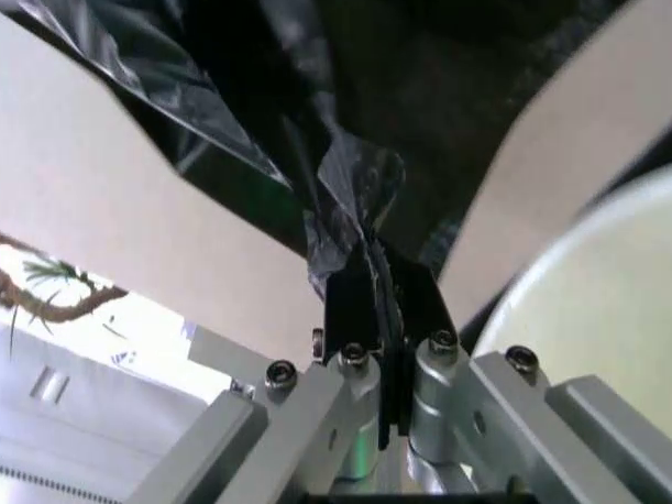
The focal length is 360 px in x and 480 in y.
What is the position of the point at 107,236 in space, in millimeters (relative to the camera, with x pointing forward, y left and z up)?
(599, 387, 20)

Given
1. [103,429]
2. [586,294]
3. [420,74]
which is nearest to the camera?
[586,294]

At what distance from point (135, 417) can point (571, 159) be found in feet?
4.248

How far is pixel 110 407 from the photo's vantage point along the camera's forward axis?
1.146 metres

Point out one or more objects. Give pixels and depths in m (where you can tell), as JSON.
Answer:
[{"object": "crumpled film", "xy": [353, 199]}, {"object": "bin", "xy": [605, 308], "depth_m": 0.235}]

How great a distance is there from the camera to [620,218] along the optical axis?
0.203 meters

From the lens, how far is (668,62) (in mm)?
370

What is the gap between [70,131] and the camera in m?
0.493

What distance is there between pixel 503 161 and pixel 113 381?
49.99 inches

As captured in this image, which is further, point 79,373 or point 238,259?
point 79,373

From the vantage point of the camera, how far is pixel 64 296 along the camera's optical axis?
1.104 m

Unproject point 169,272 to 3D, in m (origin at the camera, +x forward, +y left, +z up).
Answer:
(0.635, 0.296, -0.027)

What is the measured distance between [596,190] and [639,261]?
0.301 meters

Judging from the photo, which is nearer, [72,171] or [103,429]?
[72,171]

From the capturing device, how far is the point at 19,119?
48.9 centimetres

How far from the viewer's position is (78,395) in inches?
44.06

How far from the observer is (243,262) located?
603 mm

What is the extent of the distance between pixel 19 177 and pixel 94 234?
0.116 metres
